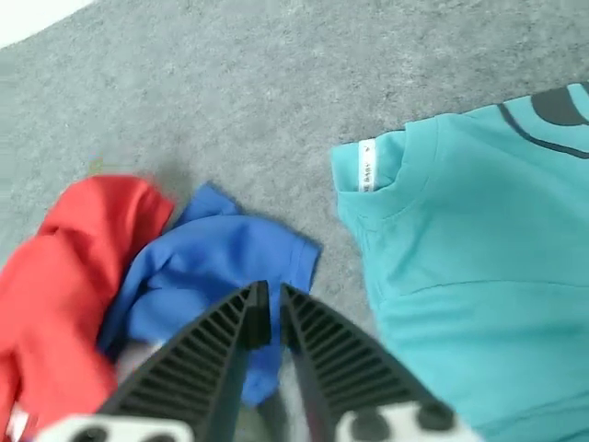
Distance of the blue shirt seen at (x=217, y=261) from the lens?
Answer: 11 inches
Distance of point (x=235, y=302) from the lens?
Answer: 5 inches
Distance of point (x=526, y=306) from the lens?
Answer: 10 inches
